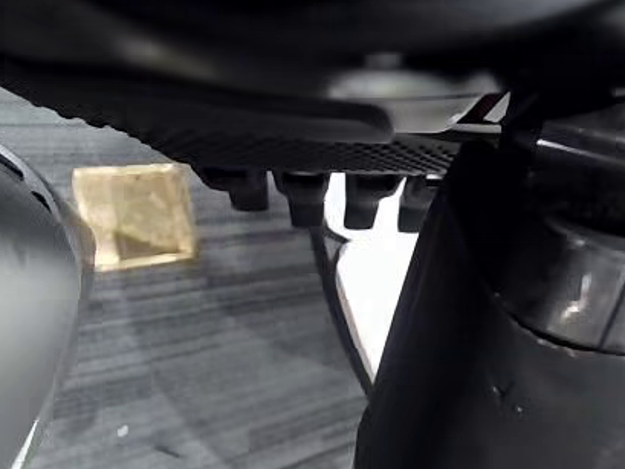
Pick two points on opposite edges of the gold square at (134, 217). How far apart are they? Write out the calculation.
Real size ≈ 13.0 cm
Edges: (126, 166), (143, 267)
Size in pixels = √((143 − 126)² + (267 − 166)²) = 102 px
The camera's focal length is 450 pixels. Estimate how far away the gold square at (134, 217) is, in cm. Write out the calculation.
Distance from the camera = focal length × real size ÷ size in pixels = 450 × 13.0 ÷ 102 = 57.4 cm
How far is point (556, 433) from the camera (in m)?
0.061
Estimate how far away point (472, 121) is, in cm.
6.4
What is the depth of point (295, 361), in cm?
68.8
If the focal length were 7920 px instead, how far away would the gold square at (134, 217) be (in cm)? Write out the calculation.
Distance from the camera = focal length × real size ÷ size in pixels = 7920 × 13.0 ÷ 102 = 1009.4 cm
